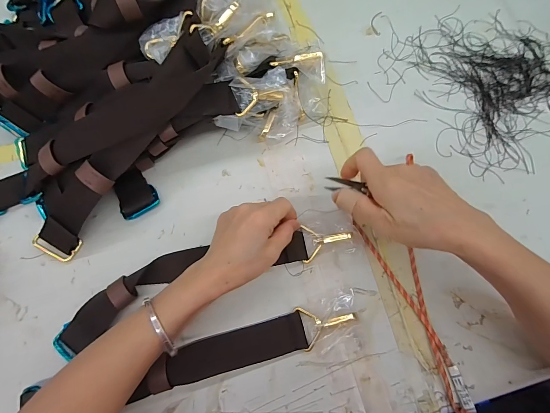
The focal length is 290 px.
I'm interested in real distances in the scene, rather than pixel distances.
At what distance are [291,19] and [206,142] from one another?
214mm

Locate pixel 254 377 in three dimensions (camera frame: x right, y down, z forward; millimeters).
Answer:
(-20, 171, 293)

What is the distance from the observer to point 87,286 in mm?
317

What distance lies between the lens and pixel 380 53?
1.287ft

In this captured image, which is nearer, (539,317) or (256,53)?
(539,317)

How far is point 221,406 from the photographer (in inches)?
11.27

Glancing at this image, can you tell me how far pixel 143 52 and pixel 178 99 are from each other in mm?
64

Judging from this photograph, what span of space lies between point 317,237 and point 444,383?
186 mm

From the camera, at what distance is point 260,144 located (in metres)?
0.36

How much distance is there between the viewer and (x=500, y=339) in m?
0.30

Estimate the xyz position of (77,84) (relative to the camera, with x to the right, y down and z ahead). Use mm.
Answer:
(-216, -134, 322)

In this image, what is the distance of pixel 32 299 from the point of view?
316mm

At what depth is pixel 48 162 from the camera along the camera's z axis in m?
0.29

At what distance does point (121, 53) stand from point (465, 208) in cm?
37.0

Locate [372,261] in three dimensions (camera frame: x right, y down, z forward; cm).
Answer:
(10.8, 6.1, 32.4)

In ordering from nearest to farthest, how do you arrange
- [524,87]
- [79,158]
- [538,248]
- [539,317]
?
[539,317]
[79,158]
[538,248]
[524,87]

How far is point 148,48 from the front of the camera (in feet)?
1.01

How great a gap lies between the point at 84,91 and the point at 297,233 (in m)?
0.28

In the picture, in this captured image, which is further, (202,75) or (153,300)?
(202,75)

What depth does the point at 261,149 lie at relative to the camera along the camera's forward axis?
1.177ft

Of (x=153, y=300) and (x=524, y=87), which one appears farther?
(x=524, y=87)

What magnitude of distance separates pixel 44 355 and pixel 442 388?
40.1cm

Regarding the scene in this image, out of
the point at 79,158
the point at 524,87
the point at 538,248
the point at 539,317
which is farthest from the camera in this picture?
the point at 524,87
